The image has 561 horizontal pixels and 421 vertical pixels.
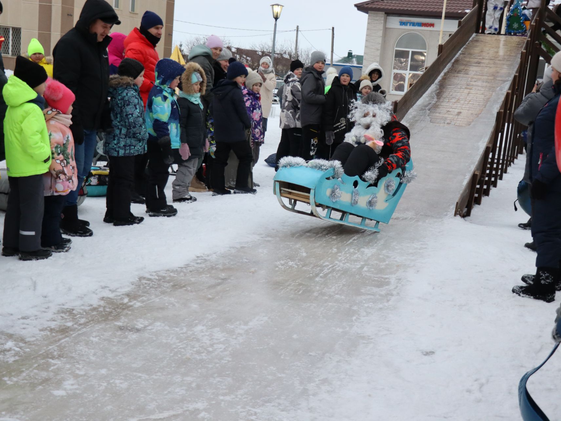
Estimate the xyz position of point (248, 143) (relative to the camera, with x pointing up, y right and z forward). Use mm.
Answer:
(888, -423, 7920)

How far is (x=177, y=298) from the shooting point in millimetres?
4114

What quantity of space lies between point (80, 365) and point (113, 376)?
22cm

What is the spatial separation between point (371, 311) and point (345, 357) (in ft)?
2.66

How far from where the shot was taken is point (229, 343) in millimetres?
3479

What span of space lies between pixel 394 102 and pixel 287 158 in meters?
4.13

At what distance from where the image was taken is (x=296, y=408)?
284cm

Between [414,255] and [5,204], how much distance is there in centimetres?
410

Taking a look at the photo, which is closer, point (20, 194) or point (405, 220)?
point (20, 194)

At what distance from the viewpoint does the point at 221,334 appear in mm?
3592

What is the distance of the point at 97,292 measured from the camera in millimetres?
4073

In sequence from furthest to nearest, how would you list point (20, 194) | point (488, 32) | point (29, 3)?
point (29, 3), point (488, 32), point (20, 194)

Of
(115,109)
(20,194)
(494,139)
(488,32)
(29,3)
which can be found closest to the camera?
(20,194)

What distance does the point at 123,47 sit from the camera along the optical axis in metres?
7.46

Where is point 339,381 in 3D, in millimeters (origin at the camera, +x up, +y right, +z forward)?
(-898, 311, 3142)

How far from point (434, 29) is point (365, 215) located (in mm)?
22837

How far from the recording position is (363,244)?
5945mm

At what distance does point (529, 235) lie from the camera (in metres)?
6.78

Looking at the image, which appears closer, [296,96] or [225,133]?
[225,133]

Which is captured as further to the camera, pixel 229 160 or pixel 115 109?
pixel 229 160

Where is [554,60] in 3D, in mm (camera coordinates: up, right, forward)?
(1136, 2078, 4540)

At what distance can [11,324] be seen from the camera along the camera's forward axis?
347 centimetres

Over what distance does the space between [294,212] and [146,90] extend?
7.51 feet
